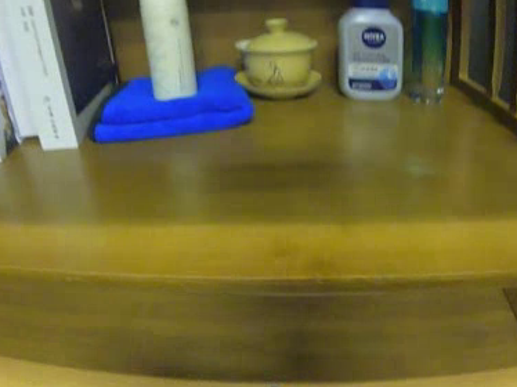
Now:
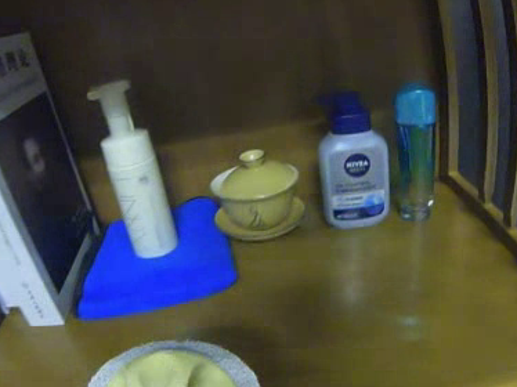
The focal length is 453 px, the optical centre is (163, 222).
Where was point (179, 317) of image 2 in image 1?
[193, 147]
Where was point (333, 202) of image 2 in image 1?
[349, 70]
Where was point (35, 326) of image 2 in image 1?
[48, 149]
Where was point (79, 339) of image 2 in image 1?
[91, 160]
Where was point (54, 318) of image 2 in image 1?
[69, 140]
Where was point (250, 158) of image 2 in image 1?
[275, 24]
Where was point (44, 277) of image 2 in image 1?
[68, 95]
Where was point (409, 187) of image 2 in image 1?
[421, 72]
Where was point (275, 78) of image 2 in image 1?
out of view
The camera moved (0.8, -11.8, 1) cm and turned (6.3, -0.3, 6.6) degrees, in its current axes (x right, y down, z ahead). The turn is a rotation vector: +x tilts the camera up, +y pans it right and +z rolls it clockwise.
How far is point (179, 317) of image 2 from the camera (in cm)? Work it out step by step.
Match in image 1: (193, 147)
Lens distortion: too large to triangulate
Estimated depth ~ 34.7 cm
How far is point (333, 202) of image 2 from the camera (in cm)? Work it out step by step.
Match in image 1: (349, 70)
Lens distortion: too large to triangulate
Estimated depth ~ 38.9 cm
